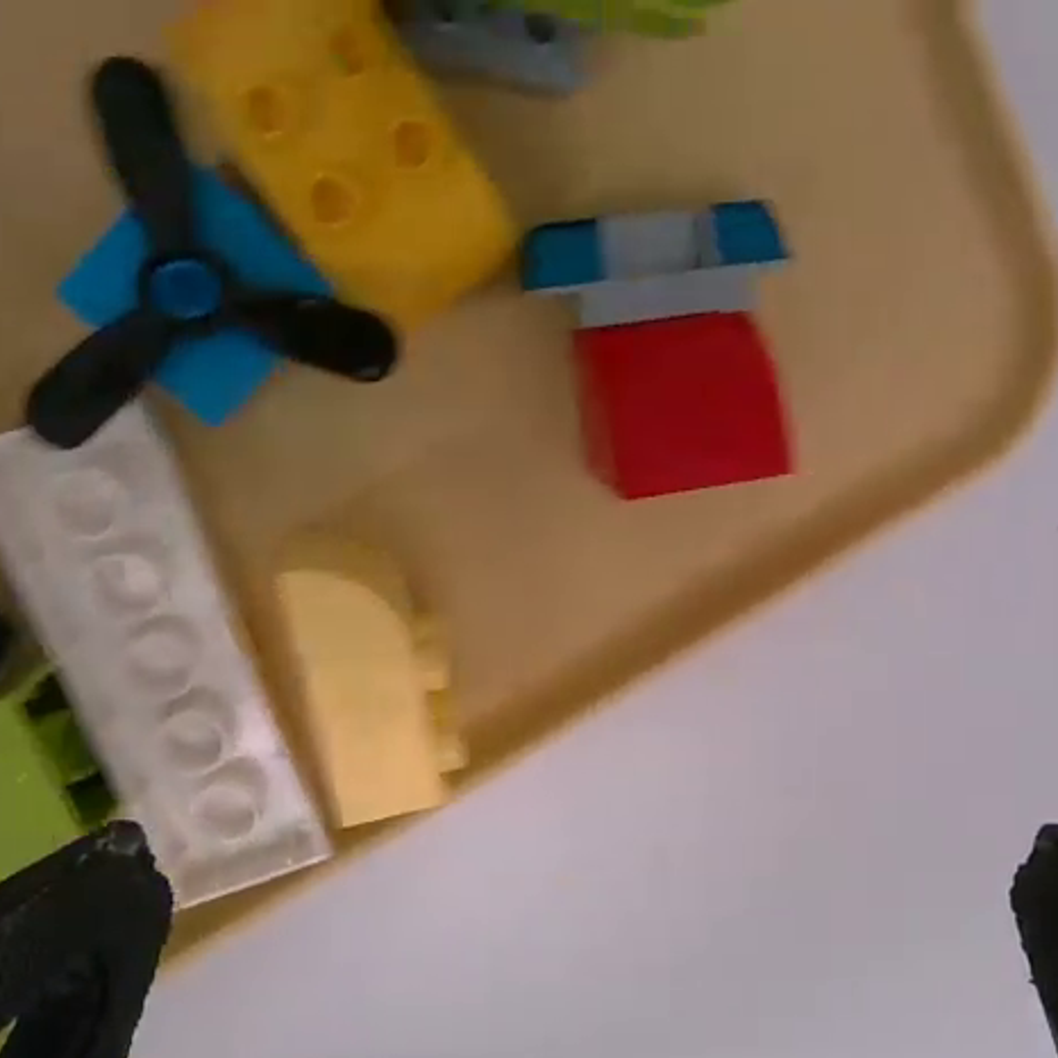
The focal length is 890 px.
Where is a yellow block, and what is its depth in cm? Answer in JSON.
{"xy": [325, 114], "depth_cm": 14.3}
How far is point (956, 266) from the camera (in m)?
0.189
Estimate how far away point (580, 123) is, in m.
0.170
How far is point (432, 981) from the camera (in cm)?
20.8
